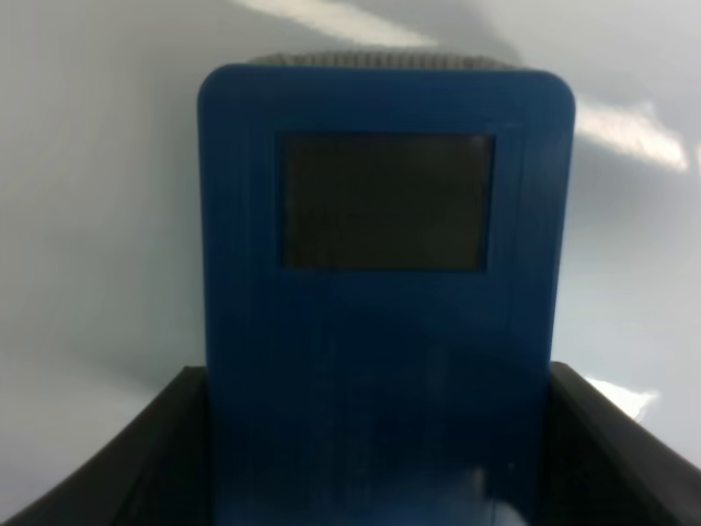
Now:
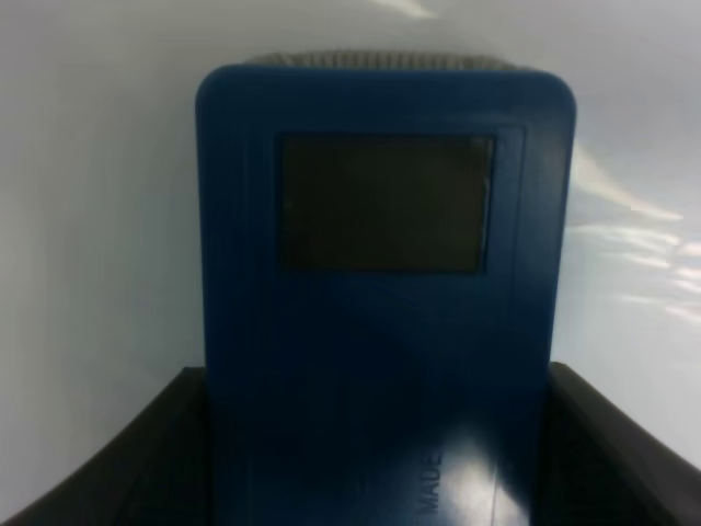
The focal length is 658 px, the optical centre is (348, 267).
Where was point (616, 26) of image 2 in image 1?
out of view
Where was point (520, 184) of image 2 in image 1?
moved
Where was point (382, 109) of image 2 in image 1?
moved
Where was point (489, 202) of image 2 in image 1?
moved
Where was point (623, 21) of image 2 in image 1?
out of view
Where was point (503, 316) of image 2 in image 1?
moved
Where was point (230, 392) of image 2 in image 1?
moved
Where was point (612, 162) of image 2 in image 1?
out of view
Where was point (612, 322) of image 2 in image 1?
out of view
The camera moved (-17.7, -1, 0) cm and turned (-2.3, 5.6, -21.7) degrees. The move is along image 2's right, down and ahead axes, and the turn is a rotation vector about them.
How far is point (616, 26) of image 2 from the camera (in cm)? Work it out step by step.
Match in image 1: out of view, so can't triangulate
Depth ≈ 12.5 cm
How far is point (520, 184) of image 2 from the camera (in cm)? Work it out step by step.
Match in image 1: it moved, so can't triangulate
Depth ≈ 9.9 cm
